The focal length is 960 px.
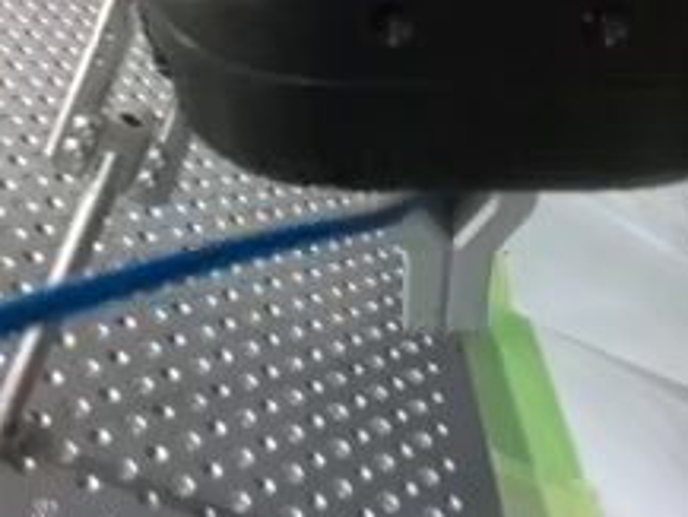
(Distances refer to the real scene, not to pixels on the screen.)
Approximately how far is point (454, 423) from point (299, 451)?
8.7 cm

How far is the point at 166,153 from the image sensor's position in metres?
0.25

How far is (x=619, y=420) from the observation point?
1.619 ft

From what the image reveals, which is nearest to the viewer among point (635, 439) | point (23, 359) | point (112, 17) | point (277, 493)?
point (112, 17)

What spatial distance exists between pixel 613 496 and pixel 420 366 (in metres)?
0.11

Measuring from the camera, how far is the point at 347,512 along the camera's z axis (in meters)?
0.35

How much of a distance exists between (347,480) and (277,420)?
0.04 meters

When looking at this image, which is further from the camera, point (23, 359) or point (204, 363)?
point (204, 363)

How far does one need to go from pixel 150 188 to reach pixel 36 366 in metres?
0.07

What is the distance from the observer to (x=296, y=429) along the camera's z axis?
0.37 meters

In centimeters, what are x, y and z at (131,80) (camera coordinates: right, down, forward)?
(-11.5, -9.7, 52.8)

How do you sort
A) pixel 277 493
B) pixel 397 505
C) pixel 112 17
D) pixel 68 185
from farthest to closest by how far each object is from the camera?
pixel 68 185, pixel 397 505, pixel 277 493, pixel 112 17

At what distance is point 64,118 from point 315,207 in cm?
27.5

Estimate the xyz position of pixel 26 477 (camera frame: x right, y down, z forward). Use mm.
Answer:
(-97, 67, 300)

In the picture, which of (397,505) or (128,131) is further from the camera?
(397,505)

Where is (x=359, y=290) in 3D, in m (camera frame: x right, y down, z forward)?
(0.008, 0.016, 0.470)

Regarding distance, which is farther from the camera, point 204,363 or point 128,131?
point 204,363

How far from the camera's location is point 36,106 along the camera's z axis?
46.6 centimetres

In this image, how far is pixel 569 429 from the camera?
46.2cm

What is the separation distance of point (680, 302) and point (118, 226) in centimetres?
42.6

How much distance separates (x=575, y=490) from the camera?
1.396 ft

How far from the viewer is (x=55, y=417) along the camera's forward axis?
323 millimetres

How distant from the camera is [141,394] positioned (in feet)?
1.14
